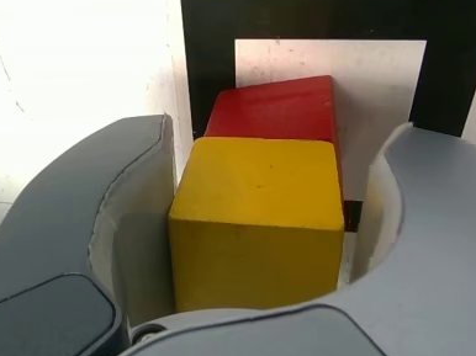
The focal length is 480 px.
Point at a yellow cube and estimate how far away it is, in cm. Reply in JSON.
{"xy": [254, 216], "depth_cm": 11.0}
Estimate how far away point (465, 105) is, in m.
0.162
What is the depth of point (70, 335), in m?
0.066
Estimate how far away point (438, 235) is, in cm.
7.1
